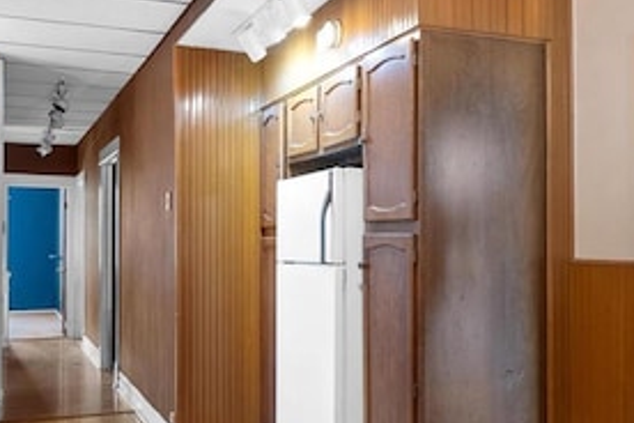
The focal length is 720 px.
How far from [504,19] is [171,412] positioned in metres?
2.92

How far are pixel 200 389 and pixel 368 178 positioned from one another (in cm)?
186

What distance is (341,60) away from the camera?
11.2 ft

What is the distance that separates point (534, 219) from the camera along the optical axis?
115 inches

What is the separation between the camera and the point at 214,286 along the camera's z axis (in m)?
4.34

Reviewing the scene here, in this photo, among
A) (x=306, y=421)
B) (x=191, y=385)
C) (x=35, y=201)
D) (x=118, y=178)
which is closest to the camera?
(x=306, y=421)

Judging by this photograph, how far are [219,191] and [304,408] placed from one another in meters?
1.55

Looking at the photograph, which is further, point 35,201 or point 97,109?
point 35,201

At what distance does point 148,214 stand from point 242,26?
1.73 m

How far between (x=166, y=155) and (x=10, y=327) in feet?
23.1

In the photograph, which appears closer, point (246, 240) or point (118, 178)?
point (246, 240)

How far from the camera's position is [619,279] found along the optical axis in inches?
107

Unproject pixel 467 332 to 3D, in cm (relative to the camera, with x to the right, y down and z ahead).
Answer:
(58, 47, 279)

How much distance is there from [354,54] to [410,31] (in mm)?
479

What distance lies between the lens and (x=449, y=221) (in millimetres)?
2788

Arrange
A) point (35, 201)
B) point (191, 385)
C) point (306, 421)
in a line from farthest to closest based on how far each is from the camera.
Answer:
point (35, 201)
point (191, 385)
point (306, 421)

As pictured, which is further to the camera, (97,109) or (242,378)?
(97,109)

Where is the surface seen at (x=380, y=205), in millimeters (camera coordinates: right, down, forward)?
(262, -17, 3035)

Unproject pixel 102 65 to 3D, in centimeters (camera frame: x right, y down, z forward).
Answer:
(-158, -106, 538)

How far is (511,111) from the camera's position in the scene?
2932 mm

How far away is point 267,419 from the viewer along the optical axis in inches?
171

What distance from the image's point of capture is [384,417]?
2.98 m

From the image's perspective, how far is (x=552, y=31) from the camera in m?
3.02
